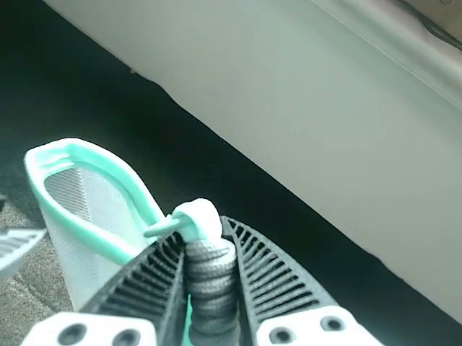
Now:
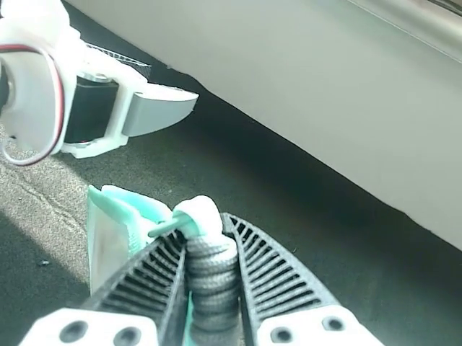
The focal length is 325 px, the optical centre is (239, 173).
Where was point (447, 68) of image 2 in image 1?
[445, 114]
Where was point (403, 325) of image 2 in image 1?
out of view
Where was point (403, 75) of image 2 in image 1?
[393, 116]
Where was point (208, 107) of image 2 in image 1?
[175, 121]
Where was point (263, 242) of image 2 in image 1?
on the gripper
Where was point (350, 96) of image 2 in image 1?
[332, 131]
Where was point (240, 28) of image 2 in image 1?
[216, 39]
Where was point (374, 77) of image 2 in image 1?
[361, 114]
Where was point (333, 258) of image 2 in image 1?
hidden
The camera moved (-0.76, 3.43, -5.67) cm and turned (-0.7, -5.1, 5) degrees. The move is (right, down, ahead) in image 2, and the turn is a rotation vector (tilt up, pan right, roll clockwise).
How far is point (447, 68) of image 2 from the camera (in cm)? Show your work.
Match in image 1: (445, 114)
Lens distortion: small
Without the rotation = (445, 114) rotated by (0.7, 5.1, -5) degrees = (482, 86)
Parallax in x = 482 - 447 = 35 px
Pixels from centre = 482 - 239 = 243 px
Depth = (focal length * move right - pixels from centre * move ahead) / parallax = (325 * (-0.76) - 243 * (-5.67)) / 35 = (-247 - (-1377.81)) / 35 = 1130.81 / 35 = 32.3 cm
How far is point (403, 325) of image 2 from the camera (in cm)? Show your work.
Match in image 1: out of view, so can't triangulate
Estimated depth ≈ 40.9 cm
